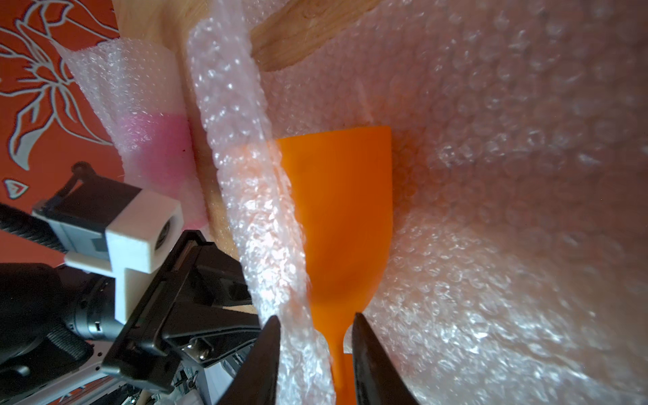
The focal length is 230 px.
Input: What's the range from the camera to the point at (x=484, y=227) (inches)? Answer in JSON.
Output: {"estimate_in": 4.4}
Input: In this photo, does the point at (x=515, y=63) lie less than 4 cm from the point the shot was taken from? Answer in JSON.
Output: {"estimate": false}
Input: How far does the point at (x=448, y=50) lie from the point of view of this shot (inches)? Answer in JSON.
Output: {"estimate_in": 4.2}
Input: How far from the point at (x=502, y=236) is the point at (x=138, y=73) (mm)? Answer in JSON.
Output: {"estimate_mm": 420}
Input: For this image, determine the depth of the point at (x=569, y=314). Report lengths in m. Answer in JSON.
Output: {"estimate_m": 0.095}
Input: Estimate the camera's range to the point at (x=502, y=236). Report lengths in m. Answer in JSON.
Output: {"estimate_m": 0.106}
